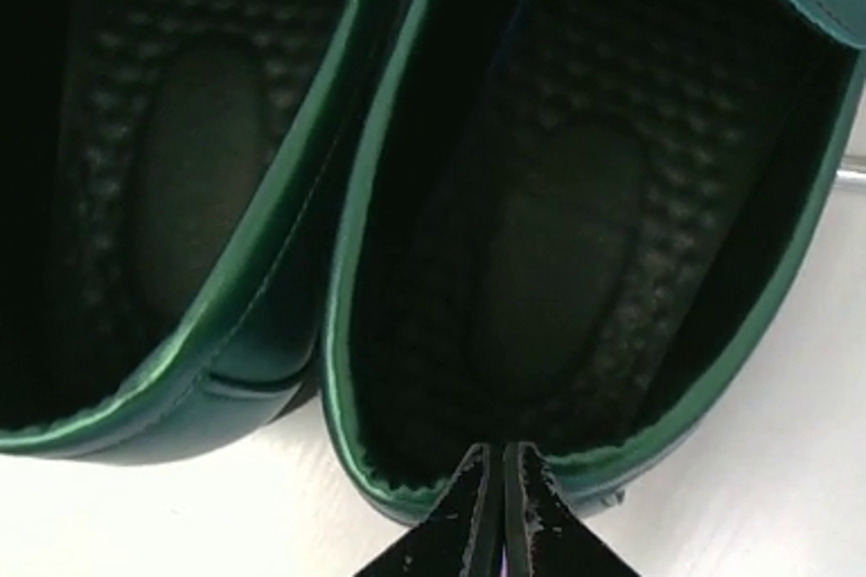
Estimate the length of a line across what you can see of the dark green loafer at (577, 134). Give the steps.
True size ≈ 7.8 cm
Edge pixels: (381, 81), (821, 201)
Size in pixels = √((821 − 381)² + (201 − 81)²) = 456 px
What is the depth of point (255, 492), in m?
0.25
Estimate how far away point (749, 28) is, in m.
0.20
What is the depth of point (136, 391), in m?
0.15
